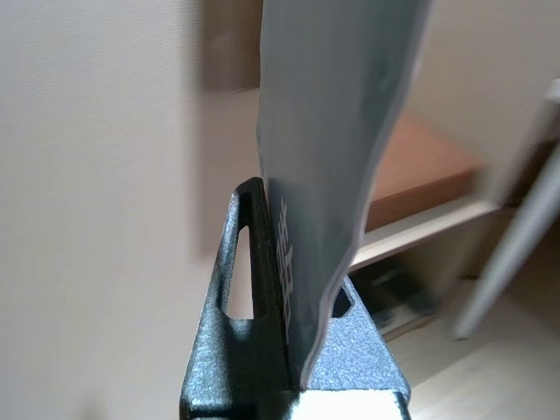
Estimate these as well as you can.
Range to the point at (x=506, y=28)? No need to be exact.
Its depth is about 85 cm.
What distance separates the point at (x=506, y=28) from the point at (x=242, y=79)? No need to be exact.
It comes to 78 cm.
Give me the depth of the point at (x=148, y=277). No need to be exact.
The depth is 36 cm.
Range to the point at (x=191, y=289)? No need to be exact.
The point at (x=191, y=289) sits about 41 cm away.
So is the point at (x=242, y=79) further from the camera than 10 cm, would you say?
yes
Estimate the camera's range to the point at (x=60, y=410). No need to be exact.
About 39 cm from the camera.
